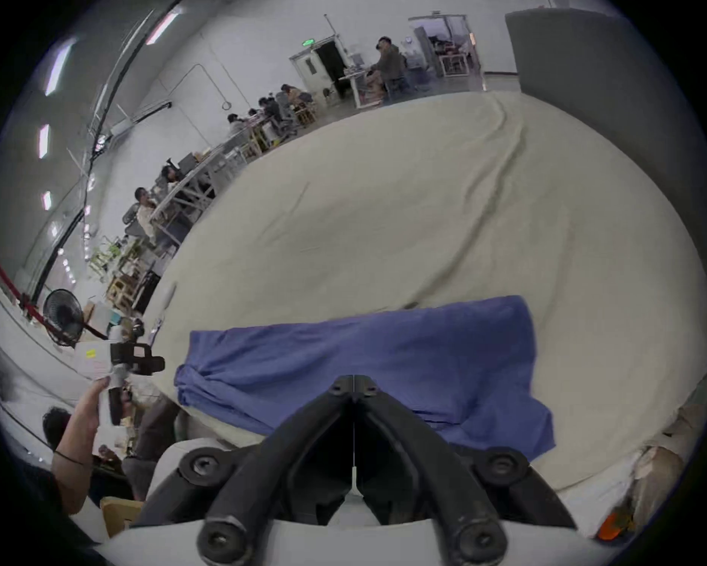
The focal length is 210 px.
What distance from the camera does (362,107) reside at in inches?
126.28

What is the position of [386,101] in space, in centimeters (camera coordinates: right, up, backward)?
(63.1, 341.1, -306.7)

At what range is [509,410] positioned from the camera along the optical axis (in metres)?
0.12

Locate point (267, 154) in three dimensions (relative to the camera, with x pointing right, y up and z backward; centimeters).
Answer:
(-57.3, 85.8, -120.0)

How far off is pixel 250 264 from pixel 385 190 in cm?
34.0

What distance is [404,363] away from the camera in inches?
7.66

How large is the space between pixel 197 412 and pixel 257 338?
0.21 m

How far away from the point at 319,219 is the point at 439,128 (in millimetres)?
483

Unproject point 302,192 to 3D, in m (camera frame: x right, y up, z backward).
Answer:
(-0.143, 0.255, -0.559)

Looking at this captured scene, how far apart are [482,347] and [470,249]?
0.448 ft

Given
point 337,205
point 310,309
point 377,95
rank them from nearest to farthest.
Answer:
point 310,309 < point 337,205 < point 377,95

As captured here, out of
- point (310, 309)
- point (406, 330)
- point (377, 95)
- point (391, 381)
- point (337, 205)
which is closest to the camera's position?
point (391, 381)

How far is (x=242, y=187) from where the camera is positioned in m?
0.93

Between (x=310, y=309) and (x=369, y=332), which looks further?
(x=310, y=309)

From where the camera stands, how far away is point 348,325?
0.863ft

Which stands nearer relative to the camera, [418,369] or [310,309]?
[418,369]

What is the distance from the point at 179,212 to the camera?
193.6 centimetres

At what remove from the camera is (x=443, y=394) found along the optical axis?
0.16 meters

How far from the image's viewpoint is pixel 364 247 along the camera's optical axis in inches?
13.39

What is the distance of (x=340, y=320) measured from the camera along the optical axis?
0.912ft

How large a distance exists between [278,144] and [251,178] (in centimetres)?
410.9

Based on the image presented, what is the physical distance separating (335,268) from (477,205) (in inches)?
10.05

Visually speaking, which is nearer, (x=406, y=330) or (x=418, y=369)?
(x=418, y=369)
